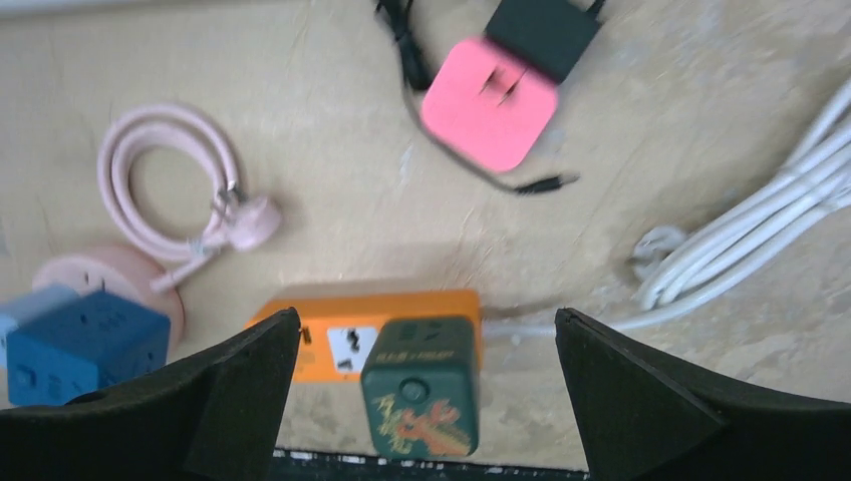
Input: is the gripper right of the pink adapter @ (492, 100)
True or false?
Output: False.
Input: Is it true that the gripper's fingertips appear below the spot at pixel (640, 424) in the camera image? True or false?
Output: False.
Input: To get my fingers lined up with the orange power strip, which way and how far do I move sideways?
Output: Left by 54 millimeters.
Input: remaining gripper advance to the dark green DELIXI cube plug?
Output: 19 millimeters.
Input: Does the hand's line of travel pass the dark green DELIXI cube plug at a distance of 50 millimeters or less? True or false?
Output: False.
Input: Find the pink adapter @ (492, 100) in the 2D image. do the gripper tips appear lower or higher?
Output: Lower.
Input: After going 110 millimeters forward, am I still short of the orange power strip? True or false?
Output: False.
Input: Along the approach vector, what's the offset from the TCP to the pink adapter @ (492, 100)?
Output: 136 millimeters.
